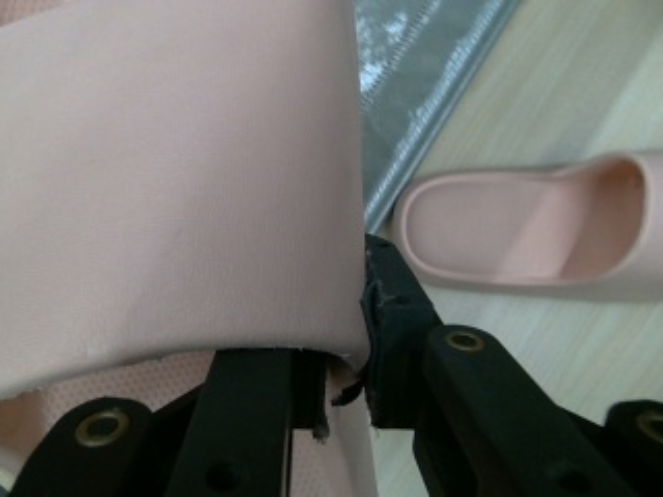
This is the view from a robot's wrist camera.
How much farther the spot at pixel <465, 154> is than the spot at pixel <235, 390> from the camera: 0.30 m.
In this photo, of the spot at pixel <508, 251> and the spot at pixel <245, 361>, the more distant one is the spot at pixel <508, 251>.
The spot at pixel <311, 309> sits 0.08 m from the camera.
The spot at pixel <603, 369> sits 0.35 m from the camera.
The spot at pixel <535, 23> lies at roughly 0.37 m from the camera.
